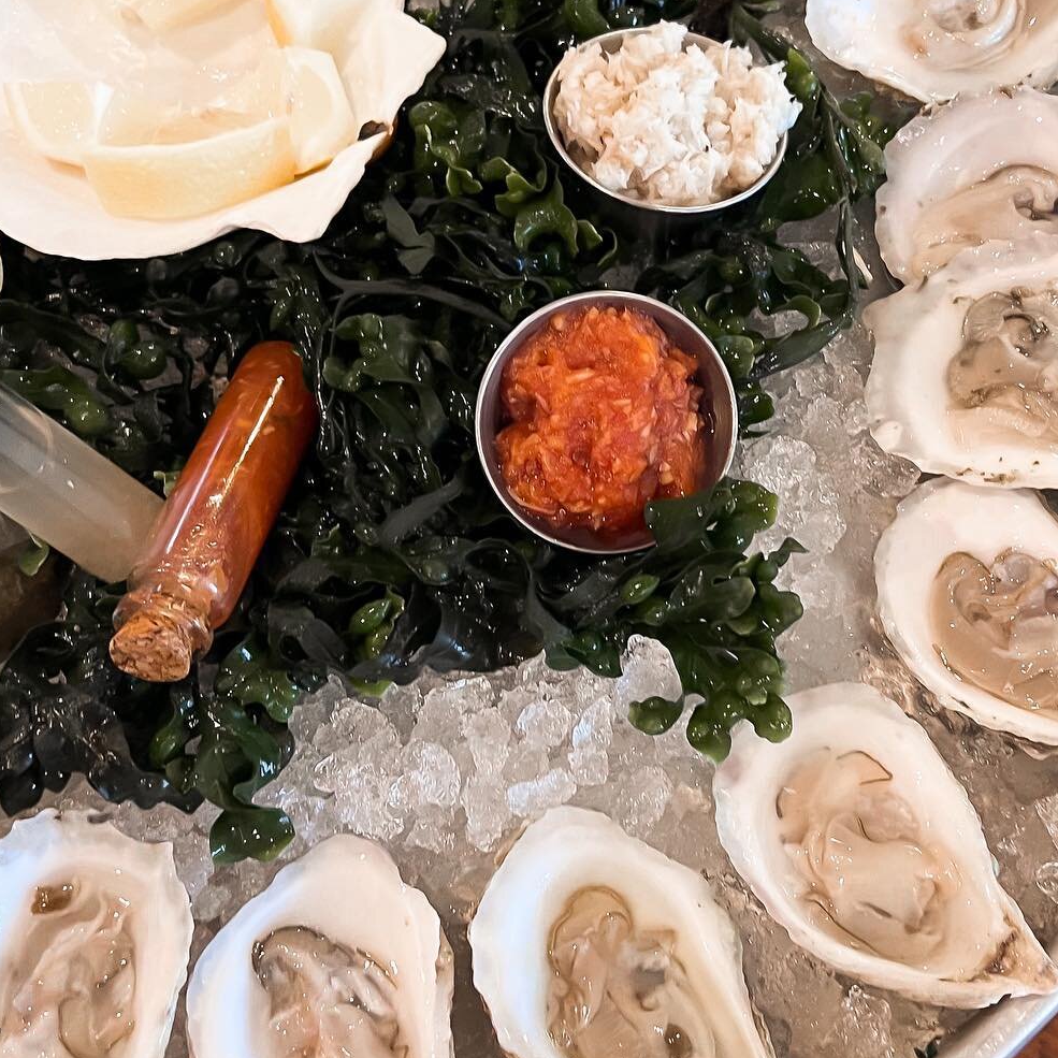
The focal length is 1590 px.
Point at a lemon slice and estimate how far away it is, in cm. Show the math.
Pixel: (190, 172)
Opposite edges: (91, 188), (291, 155)
Size in pixels = sqrt((291 - 91)^2 + (188 - 155)^2) = 203 px
Actual size: about 4.6 cm
Depth = focal length * actual size / size in pixels = 1590 * 4.6 / 203 = 36.0 cm
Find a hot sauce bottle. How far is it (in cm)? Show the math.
Pixel: (215, 517)
Opposite edges: (141, 675), (292, 350)
Size in pixels = sqrt((292 - 141)^2 + (675 - 350)^2) = 358 px
Actual size: about 7.9 cm
Depth = focal length * actual size / size in pixels = 1590 * 7.9 / 358 = 35.1 cm
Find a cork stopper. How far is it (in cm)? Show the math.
Pixel: (157, 638)
Opposite edges: (115, 632), (209, 643)
Size in pixels = sqrt((209 - 115)^2 + (643 - 632)^2) = 95 px
Actual size: about 1.9 cm
Depth = focal length * actual size / size in pixels = 1590 * 1.9 / 95 = 31.8 cm
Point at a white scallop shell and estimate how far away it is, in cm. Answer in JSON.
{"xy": [95, 47], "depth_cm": 39.5}
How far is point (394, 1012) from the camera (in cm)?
36.7
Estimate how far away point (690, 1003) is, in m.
0.370
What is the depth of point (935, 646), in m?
0.398
